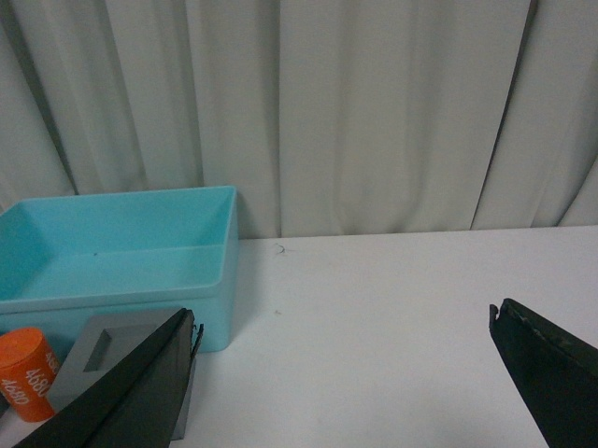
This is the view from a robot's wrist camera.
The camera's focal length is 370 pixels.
Input: Up-down offset from the TCP line to the square-recess cube at column 112, row 343, per the wrist camera in mm?
Output: 199 millimeters down
Input: For alignment with the box at column 112, row 299, what lateral step should the arm take in mm?
Output: 189 millimeters left
Input: How far left or right of the fingertips is the orange cylinder at column 29, row 371 in mm?
Output: 246 millimeters left
